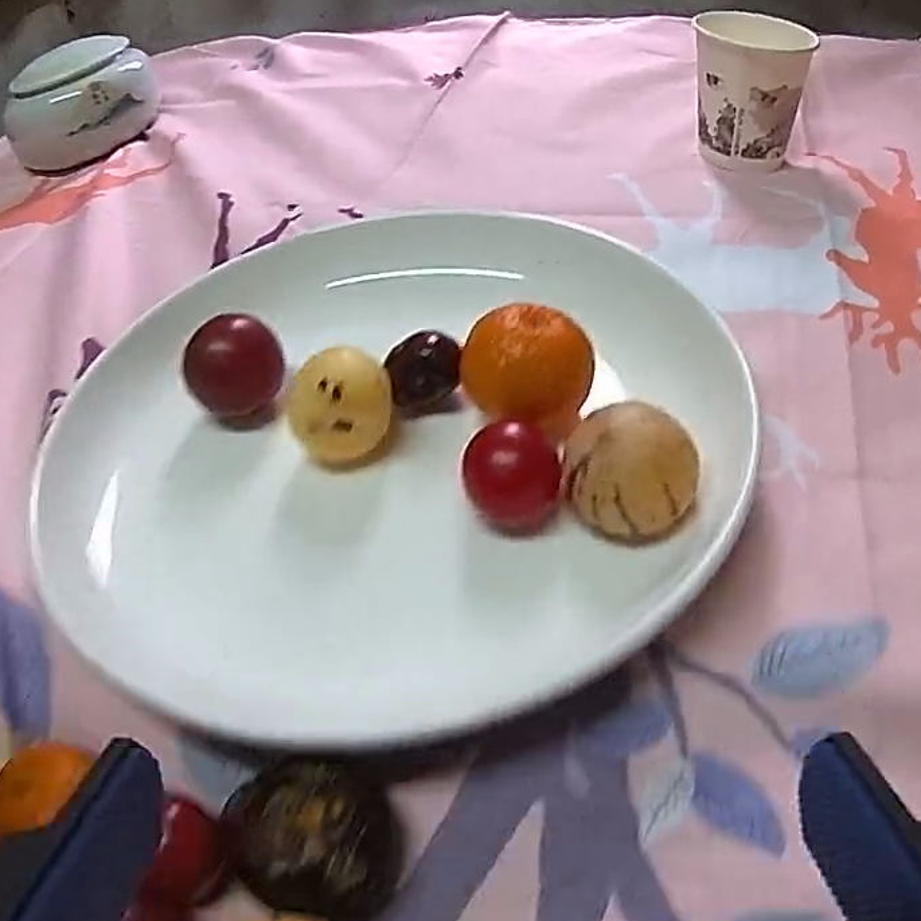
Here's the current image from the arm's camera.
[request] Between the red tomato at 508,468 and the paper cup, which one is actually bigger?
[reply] The paper cup
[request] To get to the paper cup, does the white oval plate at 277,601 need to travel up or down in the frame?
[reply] Up
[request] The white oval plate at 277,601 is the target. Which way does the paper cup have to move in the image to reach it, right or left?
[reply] Left
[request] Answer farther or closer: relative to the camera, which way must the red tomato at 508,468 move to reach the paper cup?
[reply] Farther
